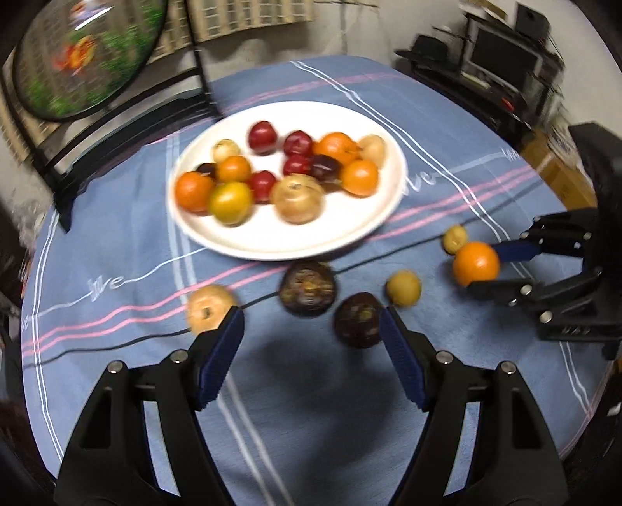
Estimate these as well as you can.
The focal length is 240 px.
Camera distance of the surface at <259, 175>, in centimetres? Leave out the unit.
21.7
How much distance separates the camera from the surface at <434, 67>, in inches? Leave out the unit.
29.0
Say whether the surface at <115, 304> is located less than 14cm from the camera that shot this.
no
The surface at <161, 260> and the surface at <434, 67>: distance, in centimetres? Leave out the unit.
120.9
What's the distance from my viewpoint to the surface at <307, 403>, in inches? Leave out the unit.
5.8
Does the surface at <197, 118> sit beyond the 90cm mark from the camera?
no
